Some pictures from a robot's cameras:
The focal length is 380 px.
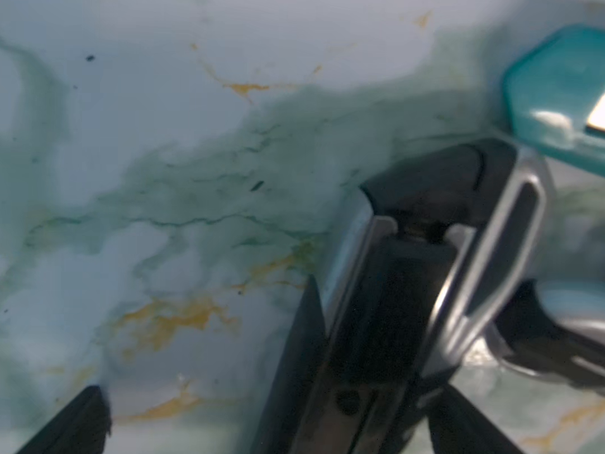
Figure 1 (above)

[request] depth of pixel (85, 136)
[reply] about 7.8 cm
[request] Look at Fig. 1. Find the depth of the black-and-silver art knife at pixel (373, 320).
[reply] about 7.6 cm
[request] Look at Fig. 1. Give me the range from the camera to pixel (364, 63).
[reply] about 8.2 cm
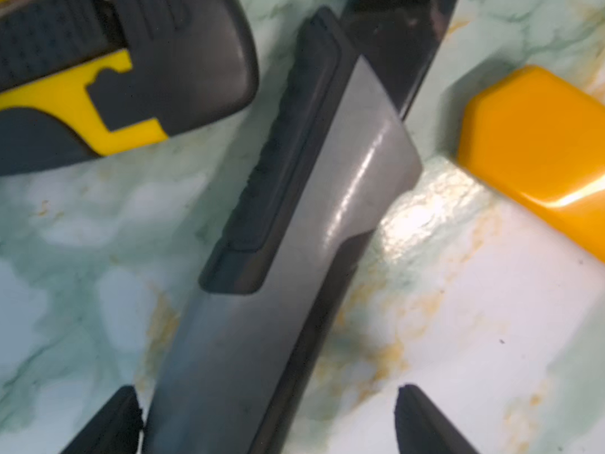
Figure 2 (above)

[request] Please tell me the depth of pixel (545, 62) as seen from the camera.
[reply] about 8.7 cm
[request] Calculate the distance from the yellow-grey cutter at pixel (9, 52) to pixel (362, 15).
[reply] about 6.6 cm
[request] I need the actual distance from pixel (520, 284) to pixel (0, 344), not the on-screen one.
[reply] about 13.8 cm
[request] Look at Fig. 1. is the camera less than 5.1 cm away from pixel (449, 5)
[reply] no
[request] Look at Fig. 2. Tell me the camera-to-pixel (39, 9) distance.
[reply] about 5.7 cm
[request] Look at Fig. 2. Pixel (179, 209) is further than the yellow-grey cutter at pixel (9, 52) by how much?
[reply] about 2.8 cm
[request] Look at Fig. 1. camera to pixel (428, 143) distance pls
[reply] about 8.8 cm
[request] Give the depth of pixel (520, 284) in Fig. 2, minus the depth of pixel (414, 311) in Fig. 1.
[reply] 2.9 cm
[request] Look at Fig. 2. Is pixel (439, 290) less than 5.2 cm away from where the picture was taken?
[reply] no
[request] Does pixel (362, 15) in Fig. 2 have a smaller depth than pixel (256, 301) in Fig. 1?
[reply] yes
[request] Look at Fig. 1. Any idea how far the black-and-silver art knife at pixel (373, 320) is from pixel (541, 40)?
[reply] about 6.7 cm
